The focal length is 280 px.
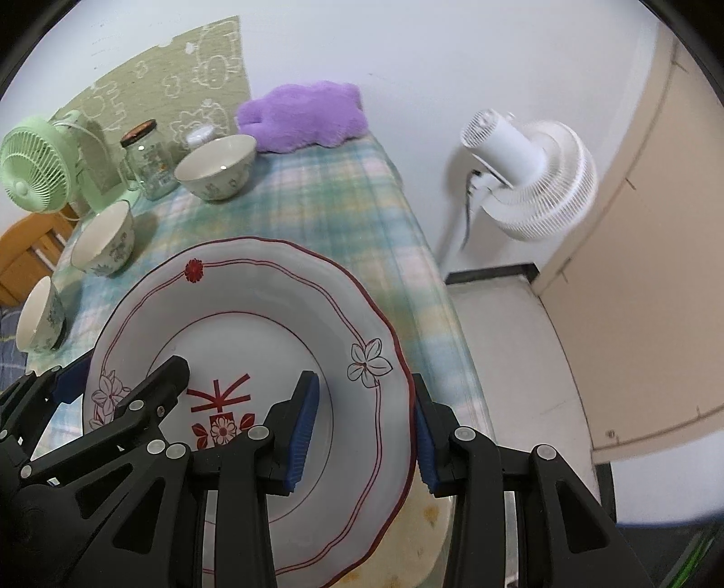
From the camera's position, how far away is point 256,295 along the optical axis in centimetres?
13.5

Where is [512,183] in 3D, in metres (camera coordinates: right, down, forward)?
(0.295, -0.245, 0.443)

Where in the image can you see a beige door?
(634, 293)

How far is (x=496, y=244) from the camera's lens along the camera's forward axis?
37.12 inches

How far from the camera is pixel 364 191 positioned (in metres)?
0.354

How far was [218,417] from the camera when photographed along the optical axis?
0.118m

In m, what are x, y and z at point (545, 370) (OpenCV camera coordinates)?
(0.770, 0.249, 0.953)

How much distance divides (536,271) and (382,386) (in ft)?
4.237

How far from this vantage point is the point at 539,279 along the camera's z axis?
1.074 meters

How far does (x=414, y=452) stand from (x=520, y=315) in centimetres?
120.0

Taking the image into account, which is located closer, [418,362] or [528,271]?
[418,362]

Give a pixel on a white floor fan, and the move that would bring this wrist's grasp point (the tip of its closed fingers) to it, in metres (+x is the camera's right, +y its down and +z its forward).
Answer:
(529, 177), offset (0.316, -0.284, 0.278)

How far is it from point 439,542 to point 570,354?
117.2 cm

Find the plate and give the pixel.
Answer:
[253, 289]

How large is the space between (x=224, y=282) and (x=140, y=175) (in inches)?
16.23

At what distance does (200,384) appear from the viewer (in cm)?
12.4

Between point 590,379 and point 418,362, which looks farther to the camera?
point 590,379

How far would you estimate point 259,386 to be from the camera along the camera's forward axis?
0.413 ft

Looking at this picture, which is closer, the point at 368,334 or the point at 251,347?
the point at 368,334

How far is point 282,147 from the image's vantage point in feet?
1.305
